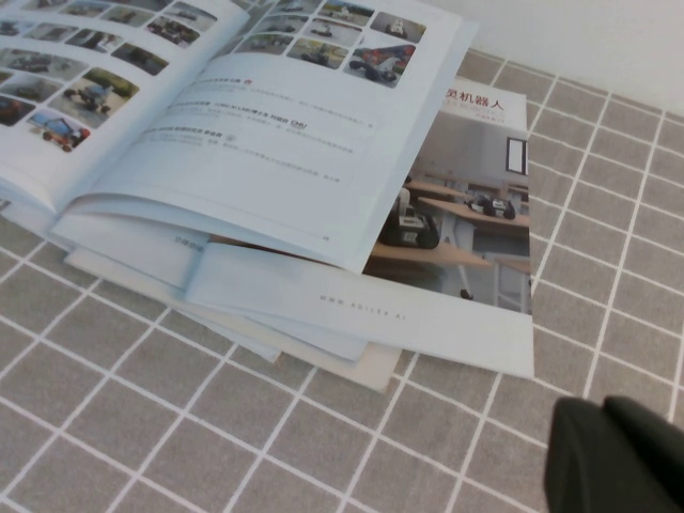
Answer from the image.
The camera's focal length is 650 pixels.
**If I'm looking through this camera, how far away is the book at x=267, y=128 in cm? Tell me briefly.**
Along the camera's viewing axis, the book at x=267, y=128 is 42.2 cm out.

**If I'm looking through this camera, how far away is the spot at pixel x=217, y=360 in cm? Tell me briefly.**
Along the camera's viewing axis, the spot at pixel x=217, y=360 is 36.6 cm out.

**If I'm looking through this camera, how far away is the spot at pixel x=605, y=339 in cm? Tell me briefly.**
Along the camera's viewing axis, the spot at pixel x=605, y=339 is 40.7 cm out.

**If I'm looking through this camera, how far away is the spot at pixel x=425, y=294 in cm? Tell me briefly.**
Along the camera's viewing axis, the spot at pixel x=425, y=294 is 40.6 cm out.

